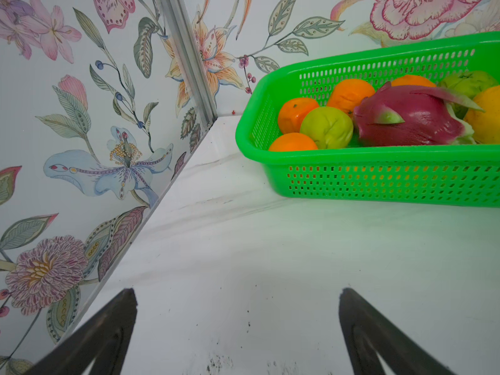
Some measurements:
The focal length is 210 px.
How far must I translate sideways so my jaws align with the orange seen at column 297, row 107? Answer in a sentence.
Centering the tool tip on the orange seen at column 297, row 107 calls for a sideways translation of 11.0 centimeters to the right.
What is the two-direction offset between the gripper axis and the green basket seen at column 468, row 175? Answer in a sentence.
Depth aside, aligning with the green basket needs a move of 21.3 centimeters to the right and 0.7 centimeters up.
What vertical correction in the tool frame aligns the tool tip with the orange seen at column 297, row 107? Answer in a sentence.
Looking through the wrist camera, the vertical separation between the gripper's forward line and the orange seen at column 297, row 107 is 3.3 centimeters up.
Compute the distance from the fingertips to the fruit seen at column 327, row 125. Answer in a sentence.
From the end effector fingertips to the fruit seen at column 327, row 125 it is 26.7 centimeters.
